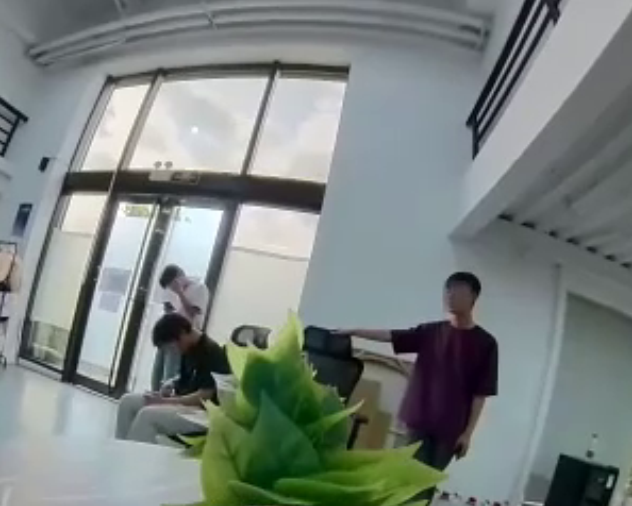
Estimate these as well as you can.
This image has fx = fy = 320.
What distance is point (37, 498) from the camera at? A rough figure will do. -> roughly 23 cm
Estimate how far point (339, 260) lies from point (69, 158) in the physical scene. A rough figure will do. -> roughly 392 cm
Hey, which is nearer the camera, point (339, 260) or point (296, 147)? -> point (339, 260)
